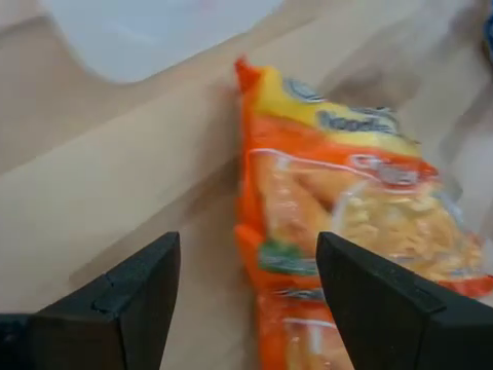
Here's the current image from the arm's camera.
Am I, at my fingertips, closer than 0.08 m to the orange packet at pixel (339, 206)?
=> yes
